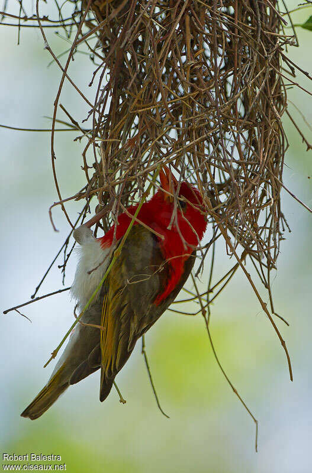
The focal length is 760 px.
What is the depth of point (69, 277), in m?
0.347
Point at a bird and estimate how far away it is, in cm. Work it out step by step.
Position in the image: (127, 285)
Endpoints: (37, 418), (187, 182)
Size in the image = √((187 − 37)² + (418 − 182)²) = 280 px
Physical size ≈ 13.0 cm
Distance from the camera = focal length × physical size ÷ size in the image = 760 × 13.0 ÷ 280 = 35.3 cm
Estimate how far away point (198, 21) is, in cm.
29.7
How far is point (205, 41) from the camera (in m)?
0.308
